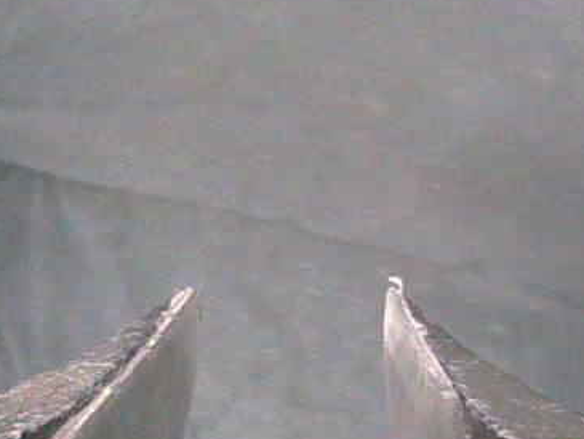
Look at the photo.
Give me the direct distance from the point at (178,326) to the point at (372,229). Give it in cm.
About 12.2 cm, straight-line.
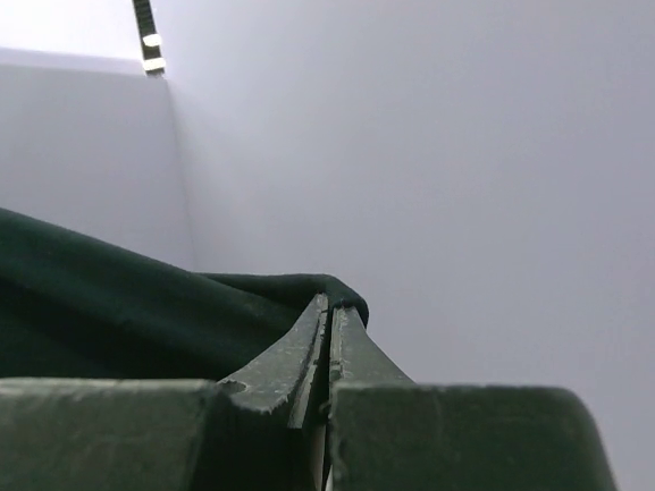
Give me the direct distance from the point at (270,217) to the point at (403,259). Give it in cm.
About 31.1 cm, straight-line.
